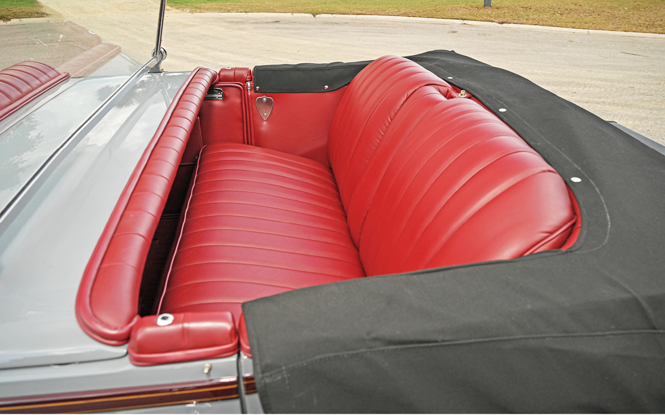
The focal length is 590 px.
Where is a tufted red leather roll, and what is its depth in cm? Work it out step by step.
Location: (136, 223)
Endpoints: (92, 335), (200, 67)
Apparent size = √((200 - 92)² + (335 - 67)²) = 289 px
Physical size ≈ 95.0 cm
Distance from the camera = focal length · physical size / apparent size = 590 · 95.0 / 289 = 193.9 cm
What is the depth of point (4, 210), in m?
1.975
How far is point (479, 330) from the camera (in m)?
1.606
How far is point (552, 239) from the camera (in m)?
1.800
